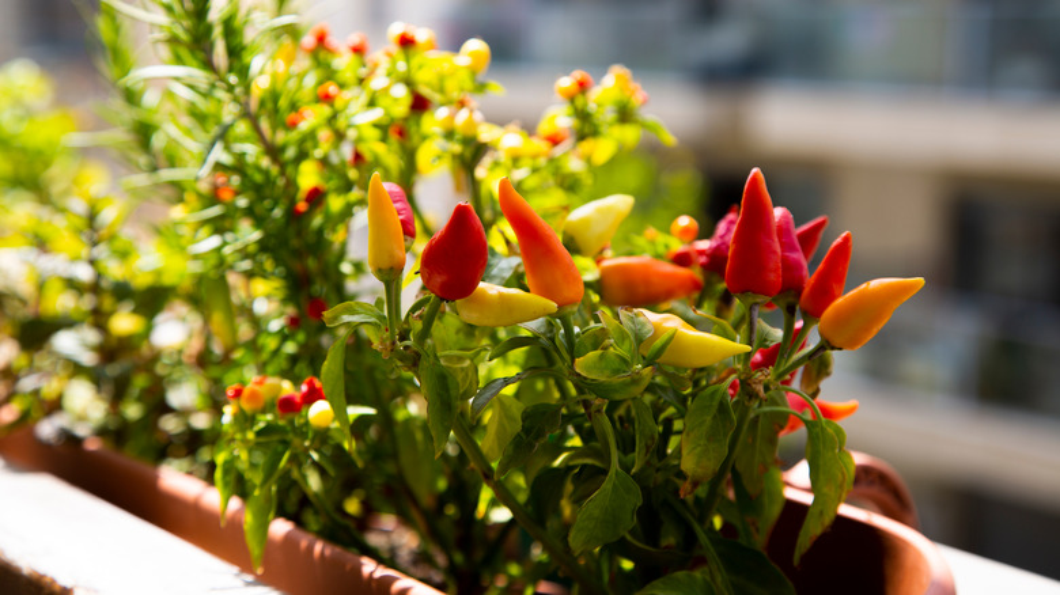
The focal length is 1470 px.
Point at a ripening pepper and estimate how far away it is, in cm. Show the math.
Pixel: (541, 250)
Edges: (500, 178), (572, 303)
Size in the image = sqrt((572 - 500)^2 + (303 - 178)^2) = 144 px
Real size: about 4.4 cm
Distance from the camera = focal length * real size / size in the image = 1470 * 4.4 / 144 = 44.9 cm
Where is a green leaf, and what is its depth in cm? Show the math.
Pixel: (824, 480)
Edges: (797, 564), (833, 421)
Size in the image = sqrt((833 - 797)^2 + (564 - 421)^2) = 147 px
Real size: about 4.5 cm
Distance from the camera = focal length * real size / size in the image = 1470 * 4.5 / 147 = 45.0 cm
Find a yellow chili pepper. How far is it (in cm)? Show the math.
Pixel: (688, 343)
Edges: (638, 310), (746, 352)
Size in the image = sqrt((746 - 638)^2 + (352 - 310)^2) = 116 px
Real size: about 3.5 cm
Distance from the camera = focal length * real size / size in the image = 1470 * 3.5 / 116 = 44.4 cm
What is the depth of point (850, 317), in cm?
44.8
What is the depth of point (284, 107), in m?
0.57
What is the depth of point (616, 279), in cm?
49.9
